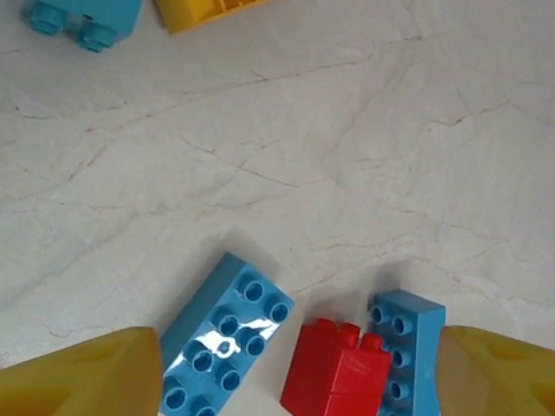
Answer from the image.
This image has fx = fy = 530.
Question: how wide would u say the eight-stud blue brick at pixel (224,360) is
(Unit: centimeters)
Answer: 3.6 centimeters

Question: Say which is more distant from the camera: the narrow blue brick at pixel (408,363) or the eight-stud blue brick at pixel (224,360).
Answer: The narrow blue brick

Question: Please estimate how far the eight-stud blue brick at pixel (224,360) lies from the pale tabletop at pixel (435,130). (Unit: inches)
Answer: 6.4 inches

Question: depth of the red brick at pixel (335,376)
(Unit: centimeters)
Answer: 22.2 centimeters

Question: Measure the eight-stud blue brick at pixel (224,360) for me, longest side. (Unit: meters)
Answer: 0.062 meters

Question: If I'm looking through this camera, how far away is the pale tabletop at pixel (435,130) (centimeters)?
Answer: 28.8 centimeters

